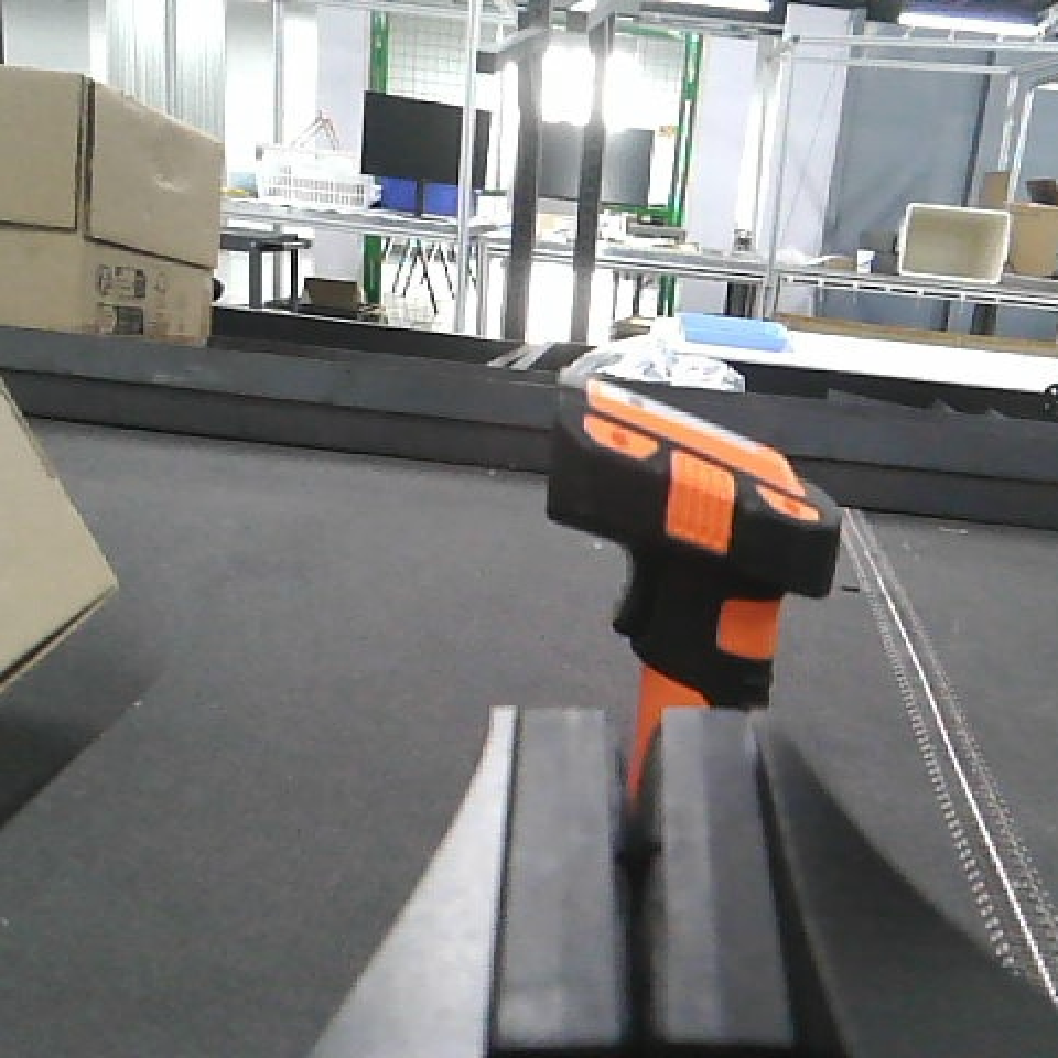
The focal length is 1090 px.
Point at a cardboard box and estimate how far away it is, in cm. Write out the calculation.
Location: (51, 159)
Opposite edges: (58, 327), (79, 76)
Apparent size = sqrt((79 - 58)^2 + (327 - 76)^2) = 252 px
True size ≈ 21.5 cm
Distance from the camera = focal length * true size / apparent size = 1090 * 21.5 / 252 = 93.0 cm
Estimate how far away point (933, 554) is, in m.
0.834
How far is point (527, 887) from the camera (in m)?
0.088
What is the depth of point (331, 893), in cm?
38.9
